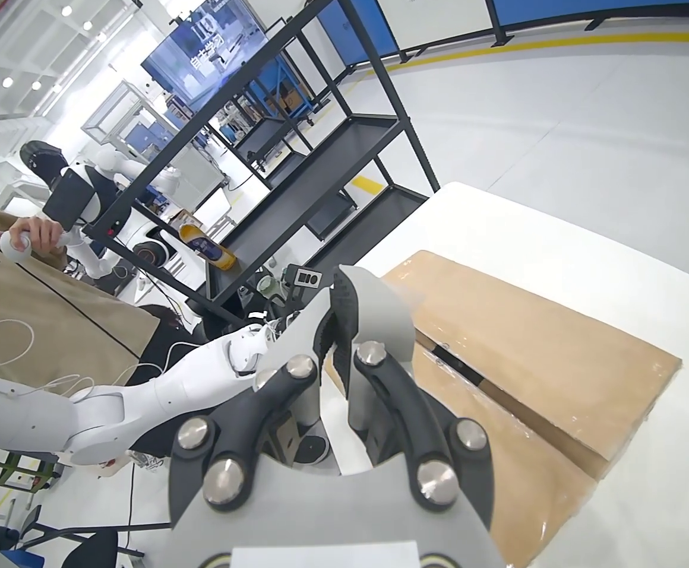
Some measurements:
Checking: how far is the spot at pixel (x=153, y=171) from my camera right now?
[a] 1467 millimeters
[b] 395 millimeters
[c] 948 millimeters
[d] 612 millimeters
d
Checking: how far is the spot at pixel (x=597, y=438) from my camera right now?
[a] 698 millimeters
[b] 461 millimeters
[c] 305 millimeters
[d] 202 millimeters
d
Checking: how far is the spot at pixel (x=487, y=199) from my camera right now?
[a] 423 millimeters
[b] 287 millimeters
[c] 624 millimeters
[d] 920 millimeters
c
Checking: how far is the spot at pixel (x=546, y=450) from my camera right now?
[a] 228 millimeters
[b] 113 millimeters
a
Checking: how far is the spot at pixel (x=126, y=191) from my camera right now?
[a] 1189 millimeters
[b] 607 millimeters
b
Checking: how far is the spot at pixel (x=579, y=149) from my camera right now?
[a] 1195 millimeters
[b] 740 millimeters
a
